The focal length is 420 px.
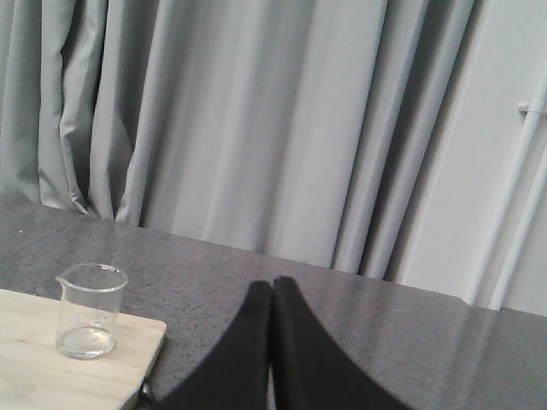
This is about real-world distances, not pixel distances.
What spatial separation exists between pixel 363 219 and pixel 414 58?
283mm

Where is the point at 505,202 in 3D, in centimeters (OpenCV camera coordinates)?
(38.3, 1.0, 70.6)

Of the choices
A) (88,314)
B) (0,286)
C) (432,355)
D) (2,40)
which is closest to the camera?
(88,314)

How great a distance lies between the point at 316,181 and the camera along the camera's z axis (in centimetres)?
72.5

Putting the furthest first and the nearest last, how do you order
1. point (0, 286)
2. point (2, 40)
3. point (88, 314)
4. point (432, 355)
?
point (2, 40)
point (432, 355)
point (0, 286)
point (88, 314)

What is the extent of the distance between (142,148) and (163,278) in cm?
25.0

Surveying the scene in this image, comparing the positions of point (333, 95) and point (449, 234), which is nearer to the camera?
point (333, 95)

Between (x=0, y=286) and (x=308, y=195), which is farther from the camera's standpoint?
(x=308, y=195)

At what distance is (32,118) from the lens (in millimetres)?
705

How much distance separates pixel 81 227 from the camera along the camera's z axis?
66.2 centimetres

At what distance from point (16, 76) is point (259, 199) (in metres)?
0.434

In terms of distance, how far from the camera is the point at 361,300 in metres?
0.640

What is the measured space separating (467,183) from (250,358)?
2.386 feet

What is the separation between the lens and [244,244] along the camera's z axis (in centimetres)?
74.7

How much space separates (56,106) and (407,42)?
567mm

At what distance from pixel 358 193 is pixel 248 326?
65.8 centimetres

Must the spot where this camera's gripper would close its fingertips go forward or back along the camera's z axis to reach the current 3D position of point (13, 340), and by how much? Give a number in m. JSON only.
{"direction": "forward", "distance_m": 0.218}

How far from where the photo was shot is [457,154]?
711 mm

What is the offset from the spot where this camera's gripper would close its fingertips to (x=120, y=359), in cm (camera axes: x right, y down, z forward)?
(-12.7, 10.1, 22.6)

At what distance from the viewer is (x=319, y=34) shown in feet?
2.233

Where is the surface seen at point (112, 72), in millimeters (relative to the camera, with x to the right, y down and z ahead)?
(-259, -196, 666)

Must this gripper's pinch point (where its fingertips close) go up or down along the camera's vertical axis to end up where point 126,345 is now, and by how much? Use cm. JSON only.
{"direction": "down", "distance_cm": 9.7}

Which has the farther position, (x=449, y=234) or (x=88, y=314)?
(x=449, y=234)

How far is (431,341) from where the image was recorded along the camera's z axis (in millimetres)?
558

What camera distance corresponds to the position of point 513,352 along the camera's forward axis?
1.917ft

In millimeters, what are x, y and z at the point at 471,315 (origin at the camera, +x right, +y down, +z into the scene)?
(316, 194, 685)

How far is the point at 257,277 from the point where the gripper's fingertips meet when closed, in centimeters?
52.6
